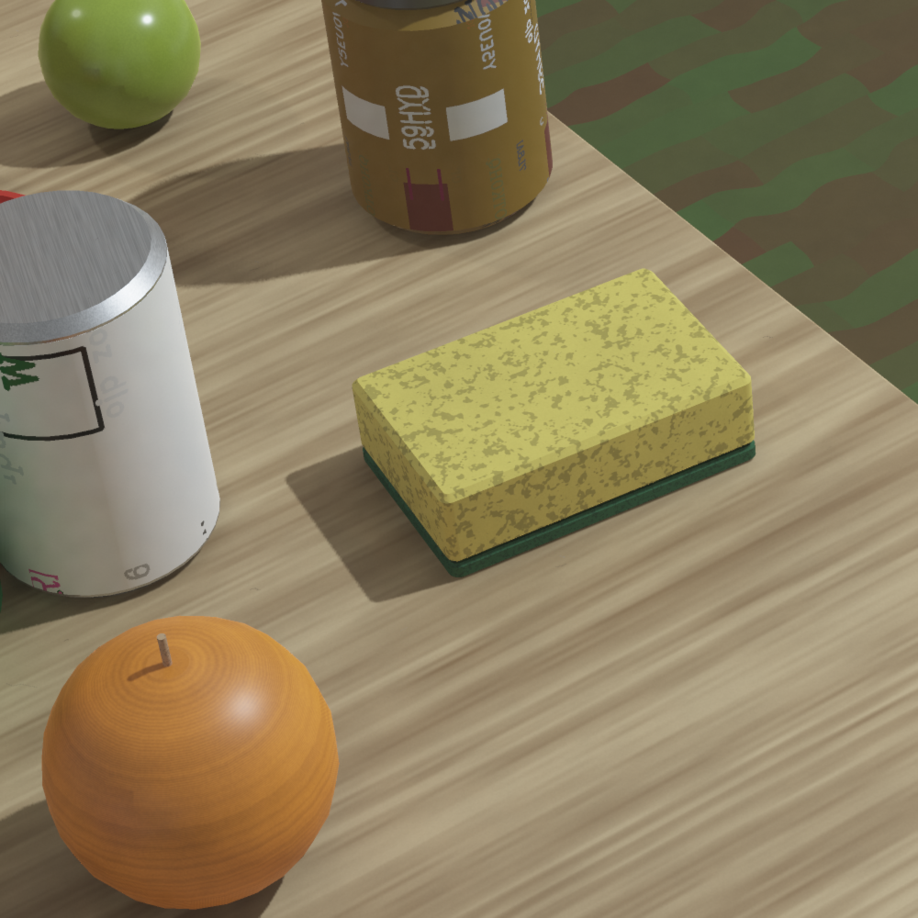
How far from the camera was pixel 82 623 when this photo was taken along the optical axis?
98.5 centimetres

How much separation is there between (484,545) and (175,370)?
109mm

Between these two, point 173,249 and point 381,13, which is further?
point 173,249

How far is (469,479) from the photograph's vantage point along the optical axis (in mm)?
966

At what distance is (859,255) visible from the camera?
256.6cm

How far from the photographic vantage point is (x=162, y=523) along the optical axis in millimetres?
980

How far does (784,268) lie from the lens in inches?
100.94

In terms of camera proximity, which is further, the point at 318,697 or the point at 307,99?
the point at 307,99

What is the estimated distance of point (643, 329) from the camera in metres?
1.012

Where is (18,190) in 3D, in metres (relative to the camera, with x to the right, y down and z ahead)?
(-0.163, -0.099, 1.170)

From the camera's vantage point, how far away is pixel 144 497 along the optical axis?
970 millimetres

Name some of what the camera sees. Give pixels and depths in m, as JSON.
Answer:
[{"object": "can", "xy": [95, 401], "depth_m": 0.940}]

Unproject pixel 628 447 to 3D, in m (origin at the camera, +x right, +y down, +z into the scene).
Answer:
(0.053, -0.004, 0.981)

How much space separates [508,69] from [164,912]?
33.8 cm

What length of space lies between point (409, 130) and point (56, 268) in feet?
0.607

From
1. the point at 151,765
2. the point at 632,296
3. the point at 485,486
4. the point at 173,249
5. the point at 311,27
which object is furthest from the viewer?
the point at 311,27

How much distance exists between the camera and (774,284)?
8.365 ft
